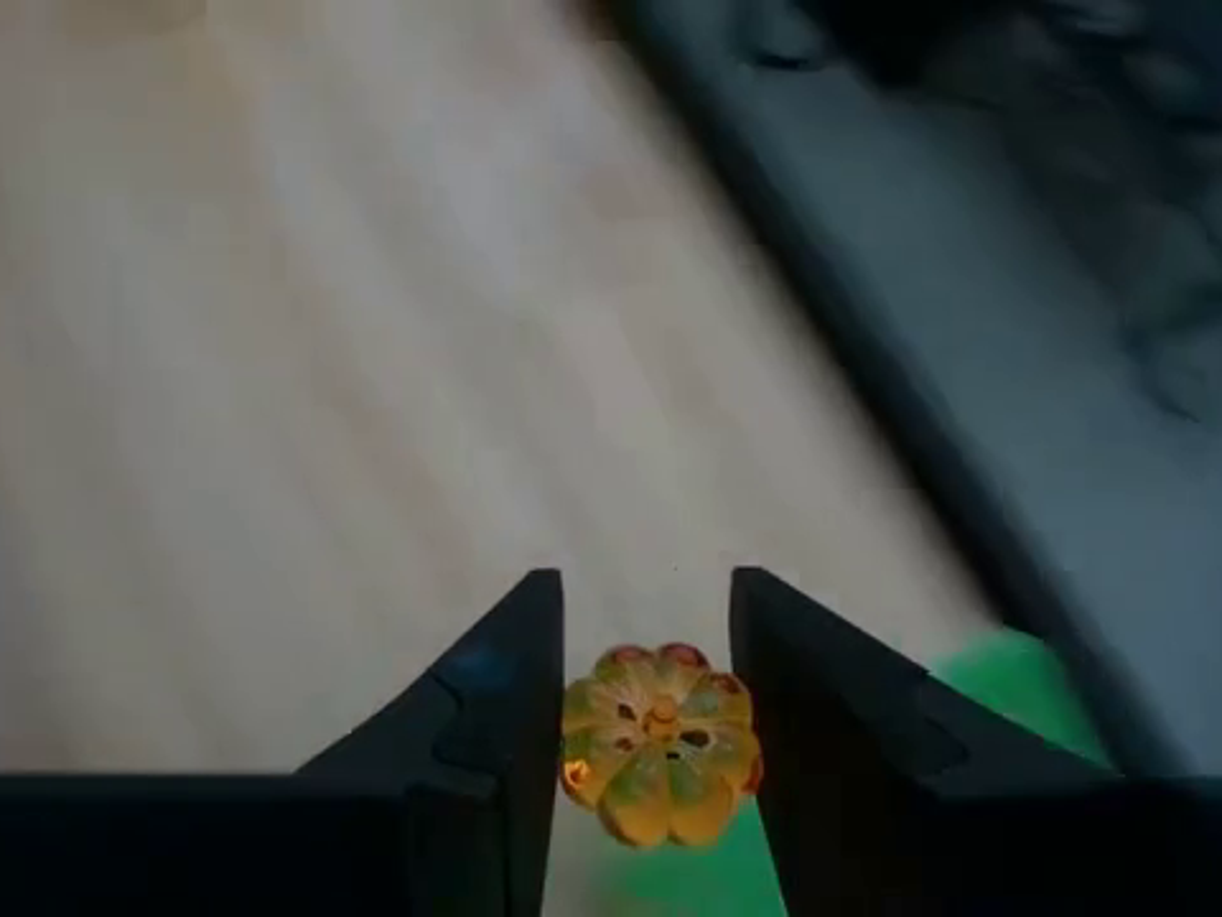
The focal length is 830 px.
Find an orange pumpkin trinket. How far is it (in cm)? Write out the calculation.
Location: (660, 742)
Endpoints: (658, 648), (666, 844)
Size in pixels = √((666 - 658)² + (844 - 648)²) = 196 px
Actual size ≈ 2.0 cm
Distance = focal length · actual size / size in pixels = 830 · 2.0 / 196 = 8.5 cm
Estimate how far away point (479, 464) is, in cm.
21.6
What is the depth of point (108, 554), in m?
0.169
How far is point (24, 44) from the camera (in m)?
0.209
